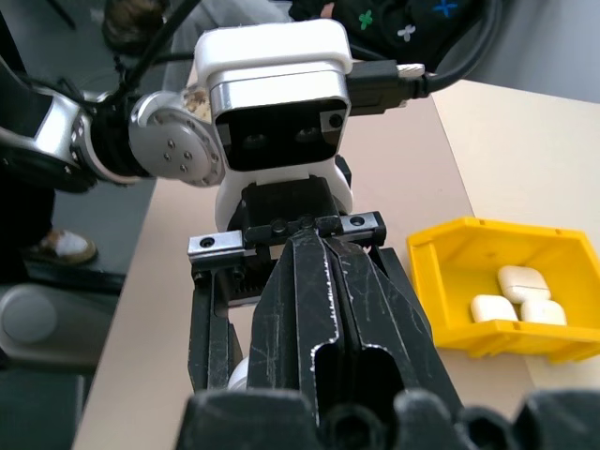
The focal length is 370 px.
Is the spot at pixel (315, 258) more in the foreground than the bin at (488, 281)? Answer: Yes.
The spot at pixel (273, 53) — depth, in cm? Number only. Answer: 10
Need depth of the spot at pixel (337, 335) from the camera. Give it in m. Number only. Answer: 0.06
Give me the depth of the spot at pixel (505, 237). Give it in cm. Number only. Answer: 36
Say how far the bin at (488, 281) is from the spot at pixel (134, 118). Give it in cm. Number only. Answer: 37
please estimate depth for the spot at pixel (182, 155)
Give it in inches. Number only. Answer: 9
